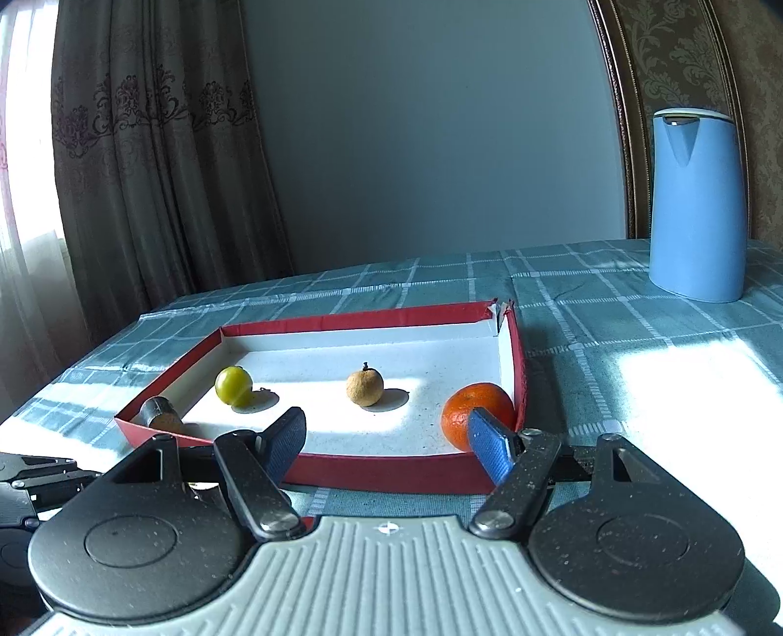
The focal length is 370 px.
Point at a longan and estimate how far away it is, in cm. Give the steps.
Pixel: (365, 387)
Endpoints: (351, 373), (379, 401)
Apparent size = sqrt((379 - 351)^2 + (401 - 373)^2) = 40 px
True size: about 2.9 cm
Depth = focal length * true size / apparent size = 370 * 2.9 / 40 = 26.8 cm
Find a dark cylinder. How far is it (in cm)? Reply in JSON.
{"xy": [159, 414], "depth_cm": 24.7}
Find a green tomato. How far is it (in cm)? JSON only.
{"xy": [234, 385], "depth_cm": 29.1}
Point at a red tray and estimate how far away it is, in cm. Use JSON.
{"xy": [392, 472], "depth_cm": 18.2}
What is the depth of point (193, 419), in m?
0.292
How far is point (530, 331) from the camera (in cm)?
33.3
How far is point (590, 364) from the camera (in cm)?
26.1
